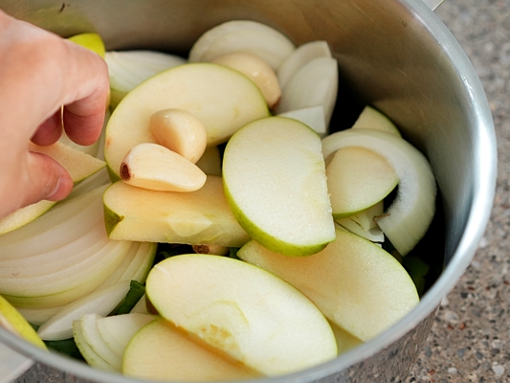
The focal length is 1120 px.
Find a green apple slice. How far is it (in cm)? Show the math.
Position in the image: (240, 313)
Endpoints: (150, 273), (334, 353)
Apparent size = √((334 − 150)² + (353 − 273)²) = 201 px
Real size ≈ 6.8 cm
Distance from the camera = focal length × real size ÷ apparent size = 1120 × 6.8 ÷ 201 = 37.9 cm
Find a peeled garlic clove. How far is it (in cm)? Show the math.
Position in the image: (160, 169)
Endpoints: (121, 161), (206, 180)
Apparent size = √((206 − 121)² + (180 − 161)²) = 87 px
Real size ≈ 3.1 cm
Distance from the camera = focal length × real size ÷ apparent size = 1120 × 3.1 ÷ 87 = 39.9 cm
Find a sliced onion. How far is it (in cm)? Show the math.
Position in the image: (410, 184)
Endpoints: (364, 129), (426, 232)
Apparent size = √((426 − 364)² + (232 − 129)²) = 120 px
Real size ≈ 4.6 cm
Distance from the camera = focal length × real size ÷ apparent size = 1120 × 4.6 ÷ 120 = 42.9 cm
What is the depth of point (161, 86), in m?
0.448
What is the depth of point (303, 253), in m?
0.397
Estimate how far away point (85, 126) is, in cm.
40.4
